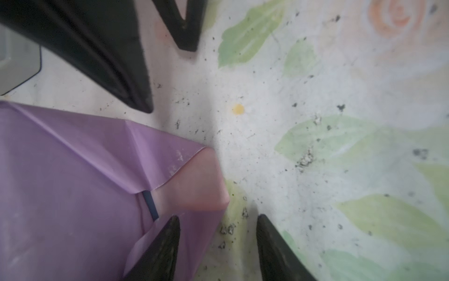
finger-to-small navy-blue cardboard gift box at (150, 204) gap (millimeters): 60
